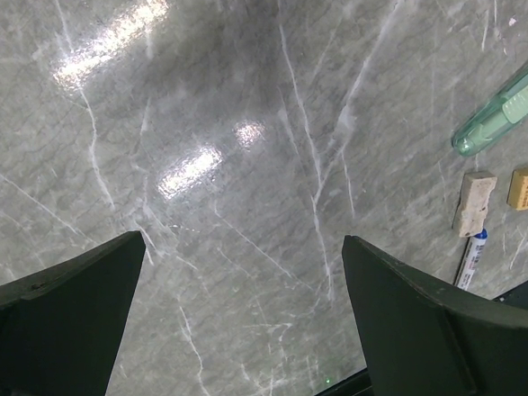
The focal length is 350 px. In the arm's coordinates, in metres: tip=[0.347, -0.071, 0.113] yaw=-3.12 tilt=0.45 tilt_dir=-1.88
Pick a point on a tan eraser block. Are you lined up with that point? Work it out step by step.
Tan eraser block: at (478, 185)
Spot straight below the gripper: (225, 160)
Error right in the image ≈ 0.193 m
Error up in the image ≈ -0.026 m
Image right, in the arm's axes = (cos(yaw), sin(yaw)) = (cos(-3.12), sin(-3.12)) = (-1.000, -0.022)
Image up, in the arm's axes = (-sin(yaw), cos(yaw)) = (0.022, -1.000)
Move = error right * image right + error up * image up = 0.193 * (-1.000, -0.022) + (-0.026) * (0.022, -1.000) = (-0.194, 0.022) m
Goal = tip + move = (0.347, -0.071) + (-0.194, 0.022) = (0.153, -0.049) m
Distance to move = sqrt((-0.194)^2 + 0.022^2) = 0.195 m
Lined up (within 0.02 m)? 0.195 >= 0.02, so no
